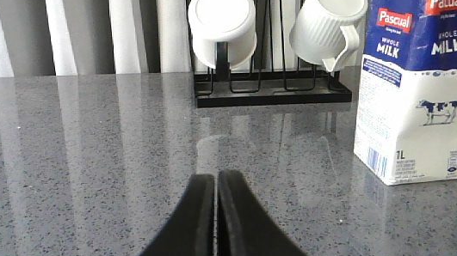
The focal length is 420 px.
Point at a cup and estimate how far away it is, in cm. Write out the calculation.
Position in the image: (324, 37)
Opposite edges: (301, 8), (358, 35)
Apparent size = sqrt((358 - 301)^2 + (35 - 8)^2) = 63 px
Real size: about 8.2 cm
Distance from the camera = focal length * real size / apparent size = 420 * 8.2 / 63 = 54.7 cm
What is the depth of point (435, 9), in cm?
32.9
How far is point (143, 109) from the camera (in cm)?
58.4
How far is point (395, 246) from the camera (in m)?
0.308
